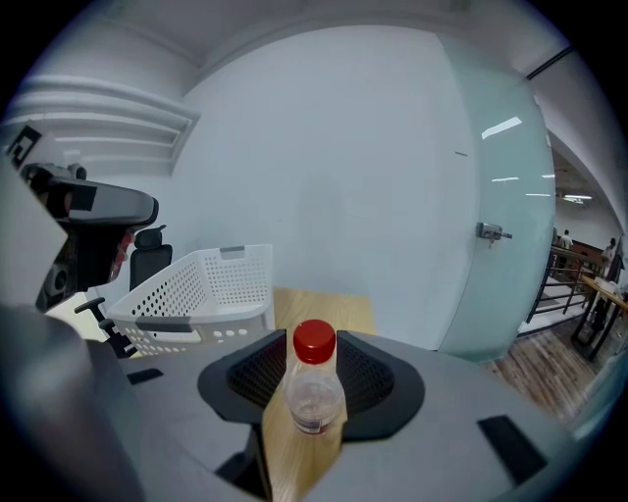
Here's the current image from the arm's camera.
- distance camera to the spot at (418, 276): 75.1 centimeters
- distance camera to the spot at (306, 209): 81.5 centimeters
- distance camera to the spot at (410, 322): 84.0 centimeters
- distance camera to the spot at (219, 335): 14.2 centimeters
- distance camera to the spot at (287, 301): 52.6 centimeters
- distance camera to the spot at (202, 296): 40.4 centimeters
